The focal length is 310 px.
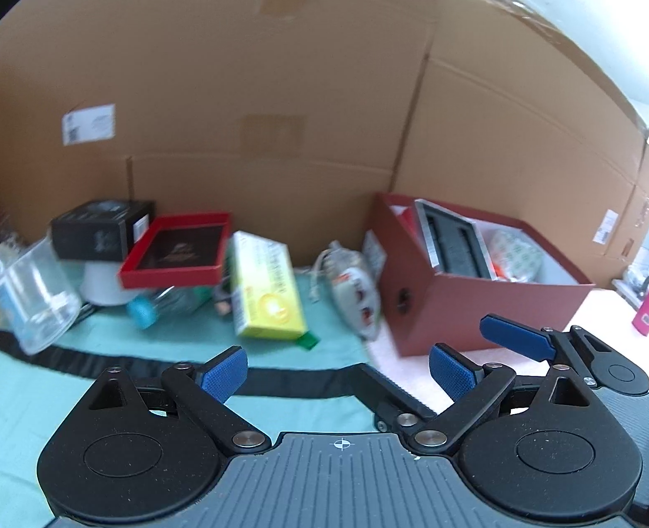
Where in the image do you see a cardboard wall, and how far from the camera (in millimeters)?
(286, 96), 308 millimeters

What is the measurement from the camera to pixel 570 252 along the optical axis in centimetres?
52.9

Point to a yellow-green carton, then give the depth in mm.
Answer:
[267, 287], 310 mm

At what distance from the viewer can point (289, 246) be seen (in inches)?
16.30

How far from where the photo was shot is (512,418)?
5.8 cm

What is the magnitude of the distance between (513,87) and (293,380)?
46.7cm

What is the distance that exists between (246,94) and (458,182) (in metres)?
0.304

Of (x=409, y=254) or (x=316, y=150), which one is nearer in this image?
(x=409, y=254)

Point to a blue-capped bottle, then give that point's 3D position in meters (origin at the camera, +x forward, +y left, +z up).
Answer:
(161, 306), at (0.274, 0.162, -0.040)

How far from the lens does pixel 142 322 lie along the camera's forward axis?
0.847 feet

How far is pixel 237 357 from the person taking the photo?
0.388 ft

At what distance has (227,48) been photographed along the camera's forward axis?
0.262 meters

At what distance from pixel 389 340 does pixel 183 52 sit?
39.1 centimetres

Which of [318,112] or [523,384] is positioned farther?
[318,112]

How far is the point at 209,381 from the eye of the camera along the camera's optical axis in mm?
96

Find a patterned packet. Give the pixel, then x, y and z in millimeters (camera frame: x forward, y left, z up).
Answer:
(516,252), at (379, -271, 19)

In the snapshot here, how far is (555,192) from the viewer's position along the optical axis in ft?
1.430

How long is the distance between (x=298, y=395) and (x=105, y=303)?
230 millimetres

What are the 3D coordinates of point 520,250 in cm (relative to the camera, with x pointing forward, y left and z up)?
(37.5, -27.7, 2.1)

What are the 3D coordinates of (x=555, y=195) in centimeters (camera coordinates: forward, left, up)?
(43.9, -41.7, 12.9)

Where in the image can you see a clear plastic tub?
[37,291]

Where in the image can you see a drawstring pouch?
(356, 291)

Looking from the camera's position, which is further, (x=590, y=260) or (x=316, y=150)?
(x=590, y=260)
